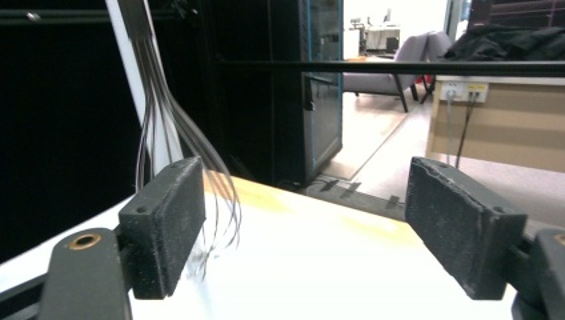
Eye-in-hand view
Which is closest to the camera between pixel [56, 230] and pixel [403, 116]? pixel [56, 230]
Estimate depth: pixel [553, 103]. Use inches. 44.3 inches
How far off is pixel [308, 195] from whoever took this picture? Use inches. 74.0 inches
Next: pixel [544, 138] or pixel [296, 230], which is closer to the camera? pixel [296, 230]
